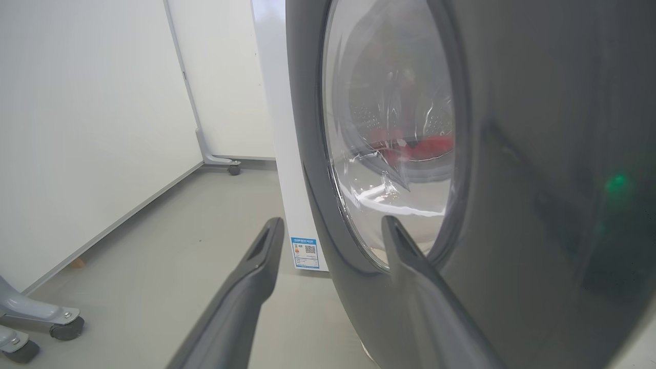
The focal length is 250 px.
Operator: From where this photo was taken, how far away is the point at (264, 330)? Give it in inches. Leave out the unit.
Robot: 19.6
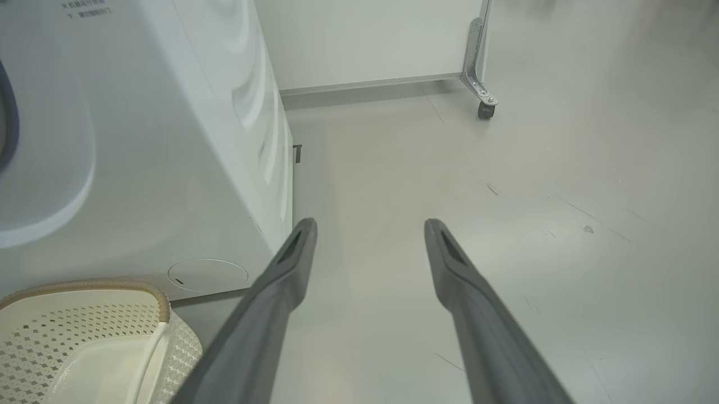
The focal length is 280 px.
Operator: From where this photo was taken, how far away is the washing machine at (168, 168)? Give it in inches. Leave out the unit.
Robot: 10.6
